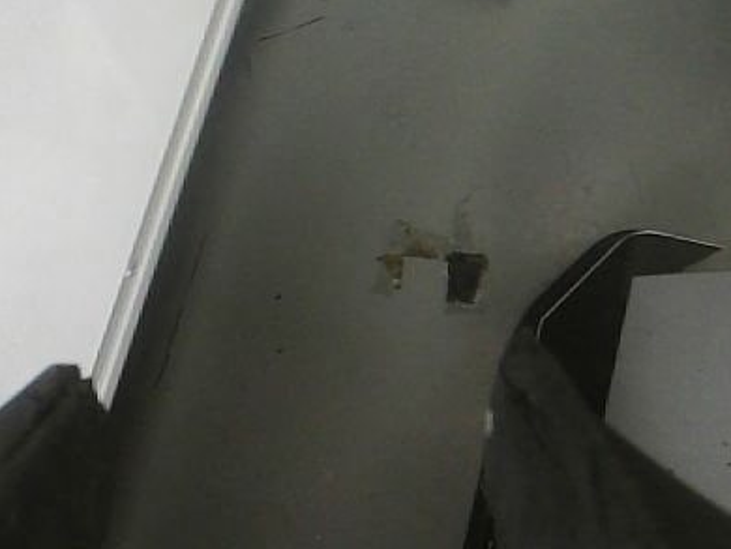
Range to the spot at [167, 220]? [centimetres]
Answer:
48.8
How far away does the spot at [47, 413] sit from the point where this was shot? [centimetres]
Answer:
10.1
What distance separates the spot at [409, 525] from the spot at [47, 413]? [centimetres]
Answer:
102.2
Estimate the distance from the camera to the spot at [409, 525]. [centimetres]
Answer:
108.3
